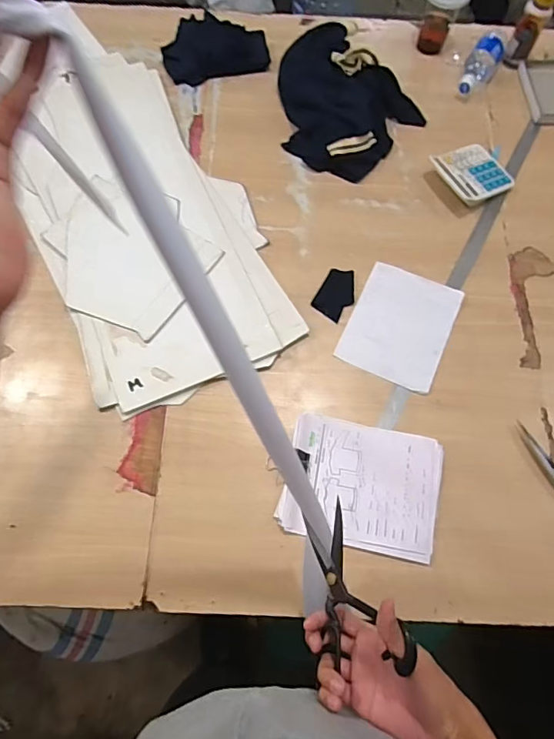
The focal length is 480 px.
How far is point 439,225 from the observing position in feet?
2.939

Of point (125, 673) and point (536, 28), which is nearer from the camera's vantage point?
point (536, 28)

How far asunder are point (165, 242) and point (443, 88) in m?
0.965

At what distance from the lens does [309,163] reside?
91.1 centimetres

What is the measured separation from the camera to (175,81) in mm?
963

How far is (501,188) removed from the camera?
898 mm

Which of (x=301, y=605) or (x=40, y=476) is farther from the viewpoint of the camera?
(x=40, y=476)

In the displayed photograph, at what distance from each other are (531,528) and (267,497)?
38.1 cm

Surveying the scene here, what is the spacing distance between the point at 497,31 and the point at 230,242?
724mm

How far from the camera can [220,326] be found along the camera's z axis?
0.354 m

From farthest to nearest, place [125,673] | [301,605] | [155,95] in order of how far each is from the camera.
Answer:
1. [125,673]
2. [155,95]
3. [301,605]

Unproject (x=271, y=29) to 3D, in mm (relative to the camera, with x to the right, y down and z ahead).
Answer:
(-12, -735, 1044)

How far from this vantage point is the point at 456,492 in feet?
2.314

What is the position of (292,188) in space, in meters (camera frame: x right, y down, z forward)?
(0.028, -0.335, 0.893)

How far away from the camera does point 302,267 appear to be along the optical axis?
2.725 feet

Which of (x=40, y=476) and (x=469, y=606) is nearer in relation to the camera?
(x=469, y=606)

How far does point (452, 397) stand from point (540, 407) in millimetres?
142

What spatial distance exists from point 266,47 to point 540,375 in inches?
32.72

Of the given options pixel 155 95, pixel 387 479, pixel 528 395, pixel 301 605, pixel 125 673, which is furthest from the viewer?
pixel 125 673

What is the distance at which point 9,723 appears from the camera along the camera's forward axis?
1233 mm

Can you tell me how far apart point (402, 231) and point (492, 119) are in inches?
13.53

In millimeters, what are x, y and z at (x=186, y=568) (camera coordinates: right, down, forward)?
(-123, 272, 659)

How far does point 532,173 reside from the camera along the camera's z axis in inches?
37.61
